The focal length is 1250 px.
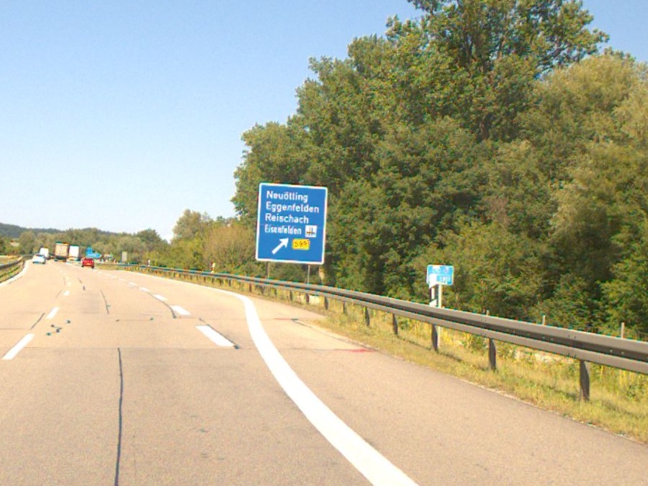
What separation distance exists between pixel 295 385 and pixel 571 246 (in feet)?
170

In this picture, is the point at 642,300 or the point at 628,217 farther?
the point at 628,217

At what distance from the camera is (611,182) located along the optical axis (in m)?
53.2

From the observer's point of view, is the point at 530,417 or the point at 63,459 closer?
the point at 63,459

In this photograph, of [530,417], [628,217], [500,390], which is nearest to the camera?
[530,417]

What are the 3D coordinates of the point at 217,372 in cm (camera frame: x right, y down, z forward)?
(-144, 167, 1700)

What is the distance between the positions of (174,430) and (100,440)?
3.12 feet

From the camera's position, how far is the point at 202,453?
10.0 meters

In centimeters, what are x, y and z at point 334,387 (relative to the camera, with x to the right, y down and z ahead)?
(12, 166, 1523)

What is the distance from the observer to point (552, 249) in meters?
65.6

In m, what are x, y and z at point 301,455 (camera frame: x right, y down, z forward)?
(-0.18, 1.62, 10.06)

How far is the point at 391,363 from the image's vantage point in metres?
18.9

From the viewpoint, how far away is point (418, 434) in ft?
36.8

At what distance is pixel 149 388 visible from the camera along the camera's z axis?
48.1 feet

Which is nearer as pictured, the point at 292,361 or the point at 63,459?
the point at 63,459

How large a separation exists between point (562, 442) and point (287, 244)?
175 feet

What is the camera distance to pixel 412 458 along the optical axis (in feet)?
32.4

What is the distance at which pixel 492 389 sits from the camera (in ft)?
50.2

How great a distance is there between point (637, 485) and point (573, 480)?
425 mm

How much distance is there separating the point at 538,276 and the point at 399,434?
56.0 metres

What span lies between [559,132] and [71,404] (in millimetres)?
56817

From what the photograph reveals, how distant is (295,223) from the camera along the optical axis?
6414cm

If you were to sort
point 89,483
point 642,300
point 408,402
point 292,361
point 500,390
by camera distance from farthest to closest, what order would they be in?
point 642,300
point 292,361
point 500,390
point 408,402
point 89,483
